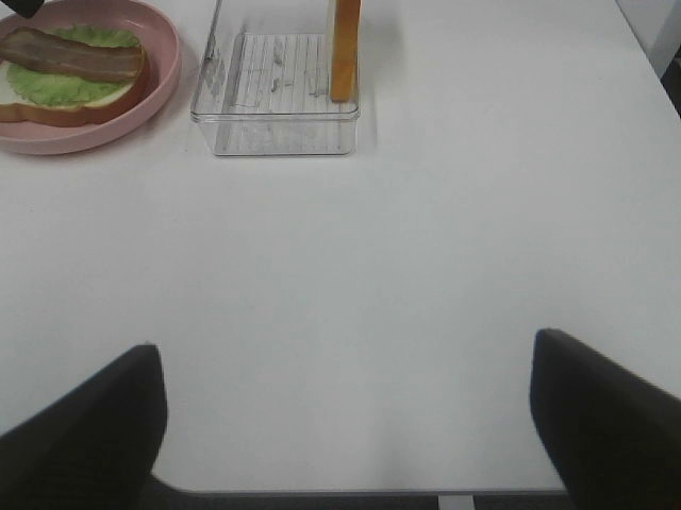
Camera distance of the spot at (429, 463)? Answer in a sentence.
The z-distance from the camera to the spot at (429, 463) is 309 millimeters.
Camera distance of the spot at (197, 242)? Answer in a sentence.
The z-distance from the camera to the spot at (197, 242) is 401 millimeters.
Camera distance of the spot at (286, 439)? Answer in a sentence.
The z-distance from the camera to the spot at (286, 439) is 318 millimeters.
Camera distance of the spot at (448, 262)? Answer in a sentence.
The z-distance from the camera to the spot at (448, 262) is 387 millimeters.
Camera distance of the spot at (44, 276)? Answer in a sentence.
The z-distance from the camera to the spot at (44, 276) is 386 millimeters.
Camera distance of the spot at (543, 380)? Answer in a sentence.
The z-distance from the camera to the spot at (543, 380) is 113 millimeters.
